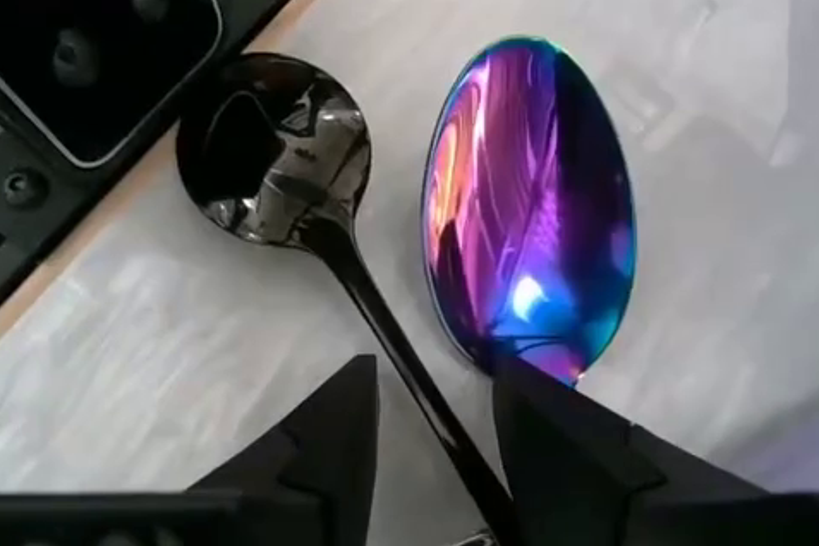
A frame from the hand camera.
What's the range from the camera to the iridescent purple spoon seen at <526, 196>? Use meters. Approx. 0.100 m.
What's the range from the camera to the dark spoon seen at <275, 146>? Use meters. Approx. 0.106 m.
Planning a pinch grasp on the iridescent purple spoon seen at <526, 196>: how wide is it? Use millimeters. Approx. 38 mm.
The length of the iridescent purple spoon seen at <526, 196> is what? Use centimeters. Approx. 5.8 cm.
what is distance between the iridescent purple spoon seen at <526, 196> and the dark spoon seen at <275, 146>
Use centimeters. Approx. 4.7 cm.
